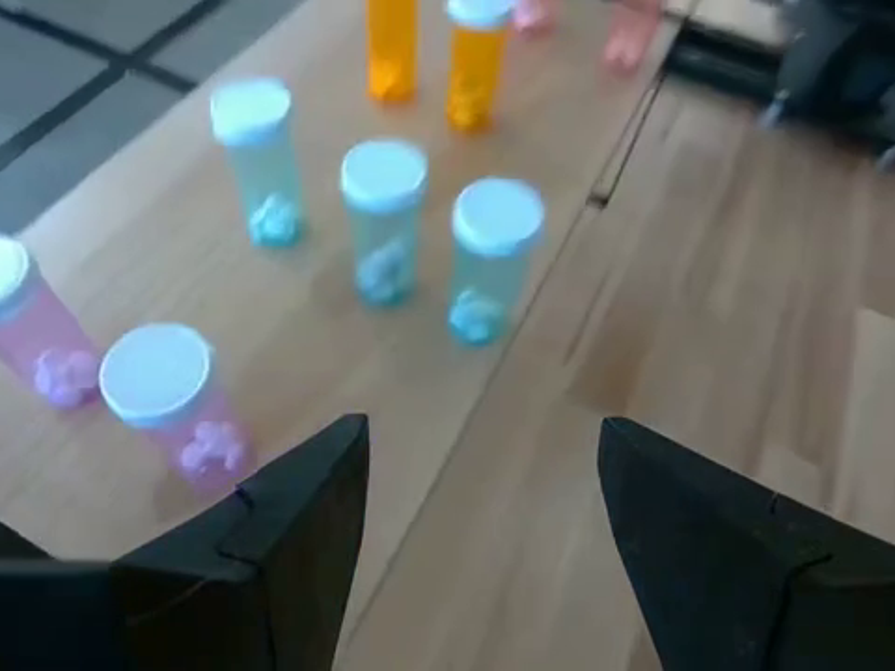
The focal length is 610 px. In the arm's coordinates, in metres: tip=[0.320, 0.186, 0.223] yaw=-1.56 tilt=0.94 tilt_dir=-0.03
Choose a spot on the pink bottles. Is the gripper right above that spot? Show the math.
Pink bottles: at (159, 381)
Where the gripper would land: (436, 636)
Gap right in the picture ≈ -0.077 m
Gap up in the picture ≈ 0.028 m
Picture right, in the arm's axes = (cos(yaw), sin(yaw)) = (cos(-1.56), sin(-1.56)) = (0.011, -1.000)
Picture up, in the arm's axes = (-sin(yaw), cos(yaw)) = (1.000, 0.011)
Move = gap right × picture right + gap up × picture up = -0.077 × (0.011, -1.000) + 0.028 × (1.000, 0.011) = (0.027, 0.077) m
Target = tip + move = (0.320, 0.186) + (0.027, 0.077) = (0.347, 0.263) m
Distance to move = √(0.027² + 0.077²) = 0.082 m
Lined up (within 0.02 m)? 0.082 ≥ 0.02, so no
